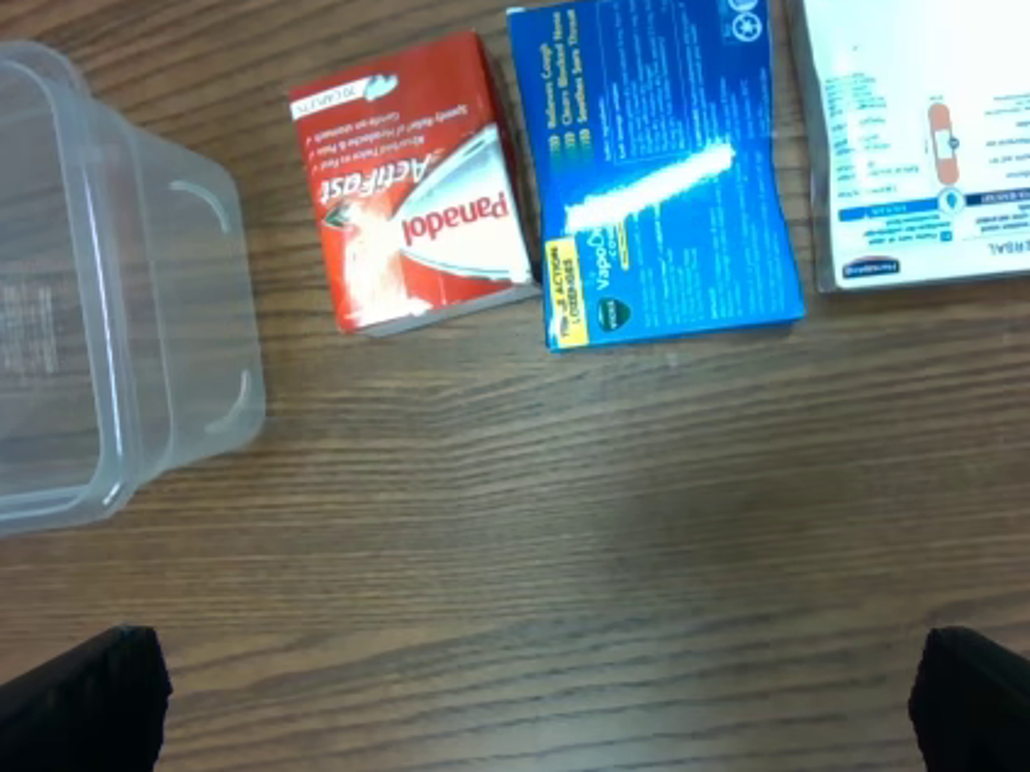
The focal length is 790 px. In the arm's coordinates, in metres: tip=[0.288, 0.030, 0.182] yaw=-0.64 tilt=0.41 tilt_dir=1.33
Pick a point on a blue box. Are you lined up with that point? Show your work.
Blue box: at (641, 62)
Going straight down, the gripper lands at: (620, 451)
Gap right in the image ≈ 0.006 m
Gap up in the image ≈ 0.127 m
Image right, in the arm's axes = (cos(yaw), sin(yaw)) = (cos(-0.64), sin(-0.64)) = (0.802, -0.597)
Image up, in the arm's axes = (-sin(yaw), cos(yaw)) = (0.597, 0.802)
Move = gap right · image right + gap up · image up = 0.006 · (0.802, -0.597) + 0.127 · (0.597, 0.802) = (0.081, 0.098) m
Goal = tip + move = (0.288, 0.030) + (0.081, 0.098) = (0.369, 0.128) m
Distance to move = √(0.081² + 0.098²) = 0.127 m
Lined up (within 0.02 m)? 0.127 ≥ 0.02, so no
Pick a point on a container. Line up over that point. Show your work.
Container: at (8, 339)
Going straight down, the gripper lands at: (620, 451)
Gap right in the image ≈ -0.258 m
Gap up in the image ≈ 0.037 m
Image right, in the arm's axes = (cos(yaw), sin(yaw)) = (cos(-0.64), sin(-0.64)) = (0.802, -0.597)
Image up, in the arm's axes = (-sin(yaw), cos(yaw)) = (0.597, 0.802)
Move = gap right · image right + gap up · image up = -0.258 · (0.802, -0.597) + 0.037 · (0.597, 0.802) = (-0.185, 0.184) m
Goal = tip + move = (0.288, 0.030) + (-0.185, 0.184) = (0.103, 0.214) m
Distance to move = √((-0.185)² + 0.184²) = 0.261 m
Lined up to begin with (within 0.02 m)? 0.261 ≥ 0.02, so no
